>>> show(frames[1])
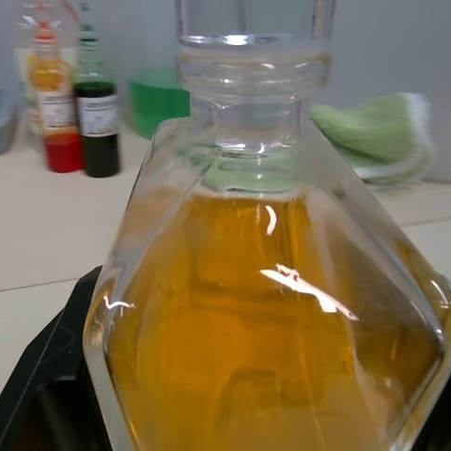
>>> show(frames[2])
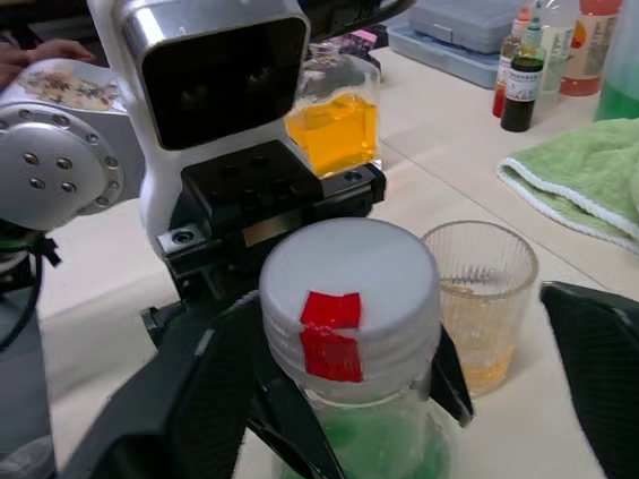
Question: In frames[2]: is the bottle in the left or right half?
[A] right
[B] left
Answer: [A]

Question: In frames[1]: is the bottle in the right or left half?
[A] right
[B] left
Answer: [B]

